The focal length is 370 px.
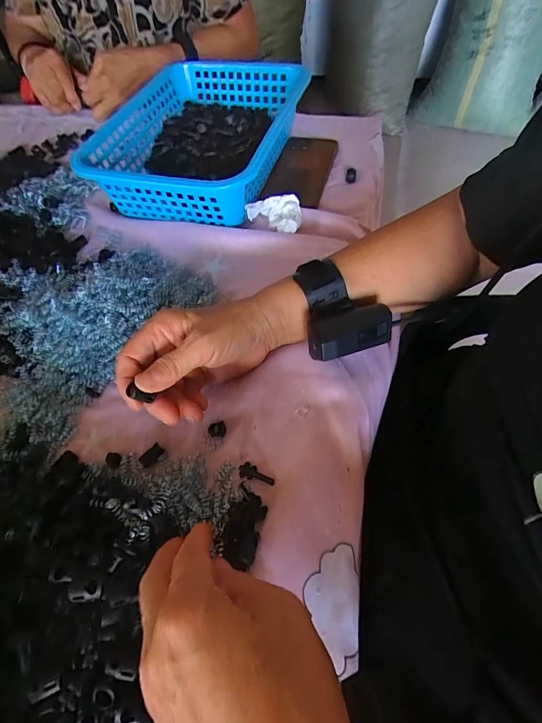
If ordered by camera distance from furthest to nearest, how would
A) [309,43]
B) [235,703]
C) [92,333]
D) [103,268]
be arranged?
1. [309,43]
2. [103,268]
3. [92,333]
4. [235,703]

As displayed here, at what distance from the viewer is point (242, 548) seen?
0.254 meters

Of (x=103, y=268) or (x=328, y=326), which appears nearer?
(x=328, y=326)

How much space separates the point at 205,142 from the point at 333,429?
43.0 cm

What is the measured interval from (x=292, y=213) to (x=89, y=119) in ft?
1.510

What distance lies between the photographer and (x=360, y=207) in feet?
1.502

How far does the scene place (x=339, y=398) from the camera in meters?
0.303

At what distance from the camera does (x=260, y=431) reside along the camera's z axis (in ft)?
1.021

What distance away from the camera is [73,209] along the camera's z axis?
48.6 cm

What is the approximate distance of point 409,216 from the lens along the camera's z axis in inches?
13.27

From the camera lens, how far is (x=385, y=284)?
1.071 ft

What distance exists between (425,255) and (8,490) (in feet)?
1.265

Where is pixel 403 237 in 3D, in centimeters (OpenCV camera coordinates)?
(11.6, -10.8, 32.5)

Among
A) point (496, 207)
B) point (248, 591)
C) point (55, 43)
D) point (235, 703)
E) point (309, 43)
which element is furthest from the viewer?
point (309, 43)

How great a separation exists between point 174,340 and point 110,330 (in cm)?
9.7

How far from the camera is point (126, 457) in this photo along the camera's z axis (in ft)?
0.989

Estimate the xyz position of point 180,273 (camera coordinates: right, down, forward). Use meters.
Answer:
(-0.099, -0.096, 0.408)

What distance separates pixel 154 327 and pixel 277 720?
23.9 centimetres

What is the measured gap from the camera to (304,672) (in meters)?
0.138

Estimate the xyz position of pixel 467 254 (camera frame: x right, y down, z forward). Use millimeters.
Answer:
(171, -93, 324)

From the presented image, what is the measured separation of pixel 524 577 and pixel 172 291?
14.50 inches

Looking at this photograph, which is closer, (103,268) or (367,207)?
(103,268)

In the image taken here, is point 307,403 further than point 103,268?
No
